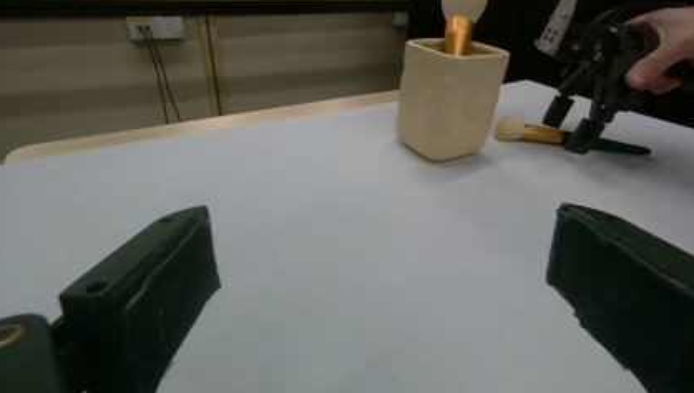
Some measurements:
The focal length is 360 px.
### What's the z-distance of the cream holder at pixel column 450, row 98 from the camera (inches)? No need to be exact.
13 inches from the camera.

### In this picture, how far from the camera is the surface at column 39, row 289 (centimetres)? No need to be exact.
About 22 centimetres.

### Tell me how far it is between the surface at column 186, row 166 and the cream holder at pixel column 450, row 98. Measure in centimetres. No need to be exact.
~26 centimetres

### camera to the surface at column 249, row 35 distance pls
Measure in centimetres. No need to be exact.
The camera is 144 centimetres from the surface at column 249, row 35.

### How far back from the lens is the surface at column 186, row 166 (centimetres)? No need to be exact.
35 centimetres or so.

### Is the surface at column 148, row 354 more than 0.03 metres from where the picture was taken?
yes

